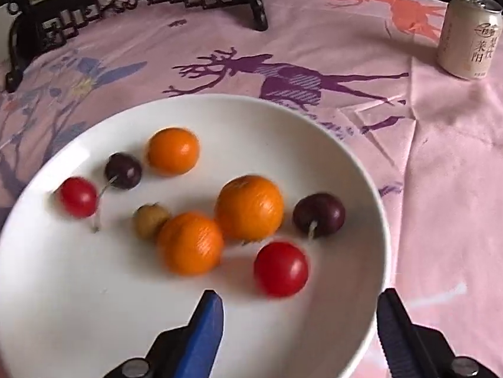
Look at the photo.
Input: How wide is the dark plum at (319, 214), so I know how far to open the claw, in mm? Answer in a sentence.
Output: The width across the dark plum at (319, 214) works out to 31 mm.
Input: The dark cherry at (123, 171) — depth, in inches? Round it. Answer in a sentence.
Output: The dark cherry at (123, 171) appears at a camera distance of 9 in.
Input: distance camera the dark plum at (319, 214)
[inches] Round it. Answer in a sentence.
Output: Relative to the camera, the dark plum at (319, 214) sits at a depth of 8 in.
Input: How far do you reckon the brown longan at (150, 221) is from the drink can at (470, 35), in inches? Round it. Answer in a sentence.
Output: The estimated distance from the drink can at (470, 35) to the brown longan at (150, 221) is 13 in.
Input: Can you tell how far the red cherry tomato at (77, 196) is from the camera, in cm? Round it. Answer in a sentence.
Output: Seen from the camera, the red cherry tomato at (77, 196) lies at a depth of 22 cm.
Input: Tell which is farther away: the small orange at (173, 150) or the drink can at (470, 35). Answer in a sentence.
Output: Of the pair the small orange at (173, 150) and the drink can at (470, 35), the one farther out is the drink can.
